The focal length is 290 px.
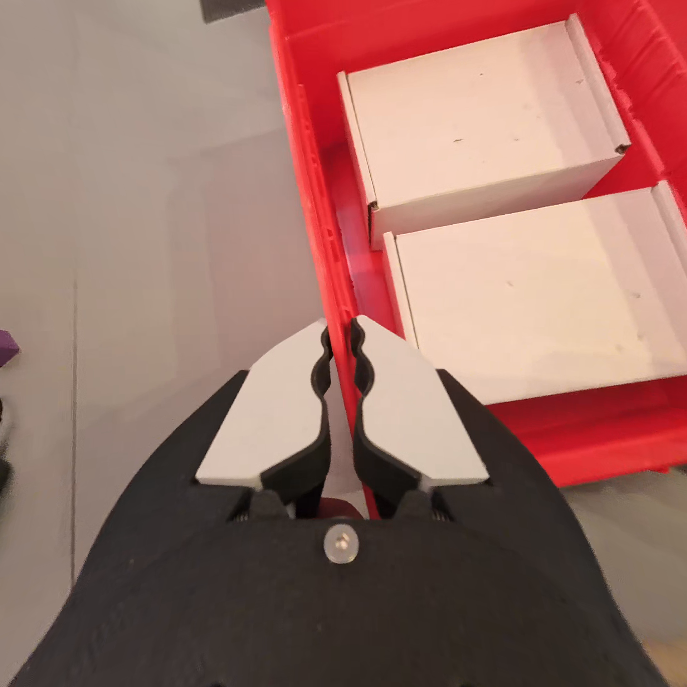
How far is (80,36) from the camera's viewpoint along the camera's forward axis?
0.320 m

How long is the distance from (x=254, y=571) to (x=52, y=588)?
0.307 m

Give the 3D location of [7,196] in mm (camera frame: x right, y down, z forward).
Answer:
(-341, -149, 293)

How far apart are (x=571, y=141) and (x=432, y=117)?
0.280 feet

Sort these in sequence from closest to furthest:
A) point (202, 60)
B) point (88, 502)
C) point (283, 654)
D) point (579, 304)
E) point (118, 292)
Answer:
point (283, 654) → point (579, 304) → point (88, 502) → point (118, 292) → point (202, 60)

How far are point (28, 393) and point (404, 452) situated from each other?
0.343 metres

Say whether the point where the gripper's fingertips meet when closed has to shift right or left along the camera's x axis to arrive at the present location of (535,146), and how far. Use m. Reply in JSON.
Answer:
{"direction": "right", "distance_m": 0.118}

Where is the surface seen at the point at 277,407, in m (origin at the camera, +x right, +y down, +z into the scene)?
(-0.018, 0.018, 0.080)

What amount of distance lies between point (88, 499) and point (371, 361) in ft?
0.896

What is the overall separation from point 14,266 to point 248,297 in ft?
0.797

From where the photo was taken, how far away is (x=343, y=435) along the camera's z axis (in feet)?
0.687

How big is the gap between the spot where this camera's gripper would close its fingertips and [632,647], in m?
0.122

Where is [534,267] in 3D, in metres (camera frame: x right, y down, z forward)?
(0.110, -0.044, 0.167)

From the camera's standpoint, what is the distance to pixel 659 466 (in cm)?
14.1

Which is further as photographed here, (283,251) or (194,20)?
(194,20)

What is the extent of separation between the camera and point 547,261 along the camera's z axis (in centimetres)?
16.7

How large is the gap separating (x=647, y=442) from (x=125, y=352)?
0.357 metres

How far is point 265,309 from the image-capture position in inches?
9.29

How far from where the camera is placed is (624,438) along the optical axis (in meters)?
0.153

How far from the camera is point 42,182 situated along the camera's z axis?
11.45 inches

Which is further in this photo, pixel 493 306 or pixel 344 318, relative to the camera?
pixel 493 306

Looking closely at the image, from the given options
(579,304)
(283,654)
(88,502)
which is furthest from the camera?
(88,502)

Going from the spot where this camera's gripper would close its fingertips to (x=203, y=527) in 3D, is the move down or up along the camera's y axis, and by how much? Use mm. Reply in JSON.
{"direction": "down", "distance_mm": 45}

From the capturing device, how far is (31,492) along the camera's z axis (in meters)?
0.234

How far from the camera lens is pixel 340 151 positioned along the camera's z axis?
0.242 metres

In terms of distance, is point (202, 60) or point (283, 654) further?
point (202, 60)

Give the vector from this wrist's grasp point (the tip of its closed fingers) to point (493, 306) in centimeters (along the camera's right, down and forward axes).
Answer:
(8.6, -1.1, 2.2)
